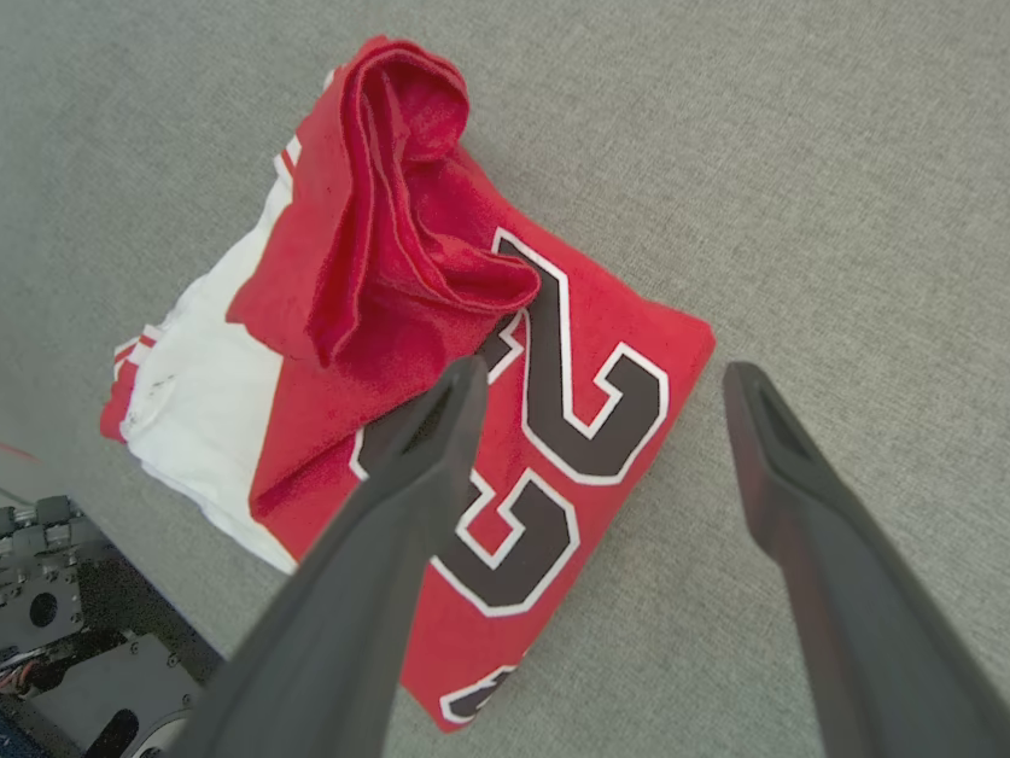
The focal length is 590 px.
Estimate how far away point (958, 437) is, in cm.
19.5
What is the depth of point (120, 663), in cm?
44.5
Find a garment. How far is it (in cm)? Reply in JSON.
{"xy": [403, 277], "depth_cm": 16.4}
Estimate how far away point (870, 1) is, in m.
0.25
